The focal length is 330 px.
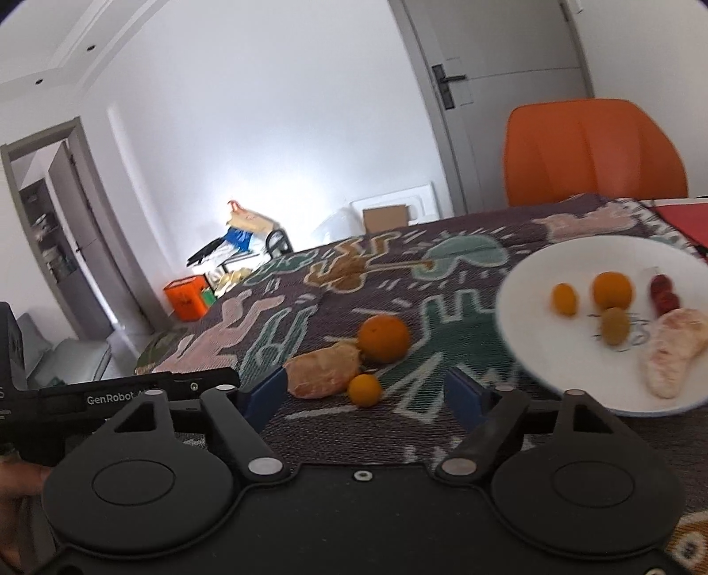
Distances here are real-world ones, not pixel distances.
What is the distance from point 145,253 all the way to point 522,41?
2.973 metres

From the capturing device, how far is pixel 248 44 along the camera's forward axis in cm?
139.4

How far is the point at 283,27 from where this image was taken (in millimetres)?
1316

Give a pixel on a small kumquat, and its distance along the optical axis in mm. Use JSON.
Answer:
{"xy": [364, 389], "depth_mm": 229}

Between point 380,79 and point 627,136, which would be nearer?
point 627,136

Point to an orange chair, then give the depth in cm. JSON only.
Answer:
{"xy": [593, 151], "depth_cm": 57.5}

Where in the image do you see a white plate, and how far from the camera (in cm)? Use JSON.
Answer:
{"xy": [530, 274], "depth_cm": 25.4}

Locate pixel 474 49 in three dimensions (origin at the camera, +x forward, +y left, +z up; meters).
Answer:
(1.191, -0.527, 1.156)

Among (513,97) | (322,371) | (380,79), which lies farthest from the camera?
(380,79)

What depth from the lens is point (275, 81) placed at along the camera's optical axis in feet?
4.930

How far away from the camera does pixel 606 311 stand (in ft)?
0.632

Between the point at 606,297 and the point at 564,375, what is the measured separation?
76 mm

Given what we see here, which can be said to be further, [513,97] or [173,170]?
[173,170]

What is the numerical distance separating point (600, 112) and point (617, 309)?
677 mm

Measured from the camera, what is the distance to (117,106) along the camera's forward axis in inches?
68.44

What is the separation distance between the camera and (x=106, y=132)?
182.1cm

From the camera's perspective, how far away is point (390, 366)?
266 mm

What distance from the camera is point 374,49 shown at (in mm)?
1311

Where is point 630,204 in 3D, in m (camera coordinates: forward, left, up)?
(0.355, -0.394, 0.130)

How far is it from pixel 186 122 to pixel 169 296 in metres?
1.404
